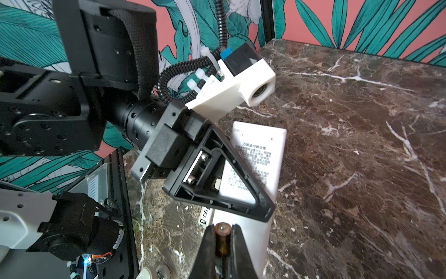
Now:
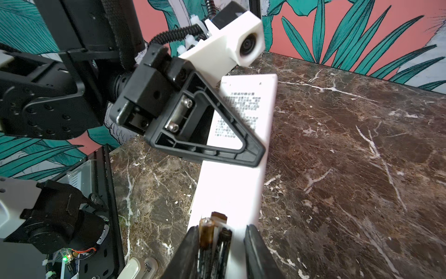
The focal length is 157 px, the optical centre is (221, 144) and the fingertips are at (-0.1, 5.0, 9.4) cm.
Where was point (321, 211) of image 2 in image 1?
[344, 223]
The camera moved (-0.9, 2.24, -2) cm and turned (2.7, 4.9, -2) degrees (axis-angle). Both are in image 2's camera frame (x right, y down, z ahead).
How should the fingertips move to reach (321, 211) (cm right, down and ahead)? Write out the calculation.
Same point in image 1: (344, 223)
Lens distortion: small
Without the rotation = (344, 223) rotated by (-2.7, -4.9, 2) degrees = (324, 231)
Shift in y = 231 - 211 = 20 px
Pixels from centre = 231 - 144 = 87 px
Depth = (focal length · move down - pixels from centre · move ahead) / shift = (157 · 2.24 - 87 · (-2)) / 20 = (351.68 - (-174)) / 20 = 525.68 / 20 = 26.3 cm
Right of the camera ≈ 16.9 cm
Down from the camera ≈ 10.5 cm
From the fingertips = (right, down, depth) - fingertips = (16.9, 10.5, 26.3) - (-0.1, 5.0, 9.4) = (17.0, 5.5, 16.9) cm
Would closing now pinch that exact spot? no
